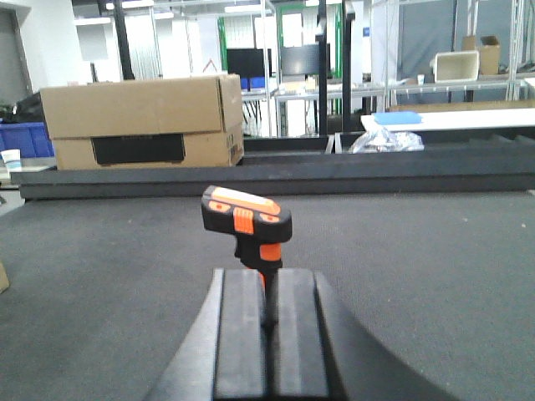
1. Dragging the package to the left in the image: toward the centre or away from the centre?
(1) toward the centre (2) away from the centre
2
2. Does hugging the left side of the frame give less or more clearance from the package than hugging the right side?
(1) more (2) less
2
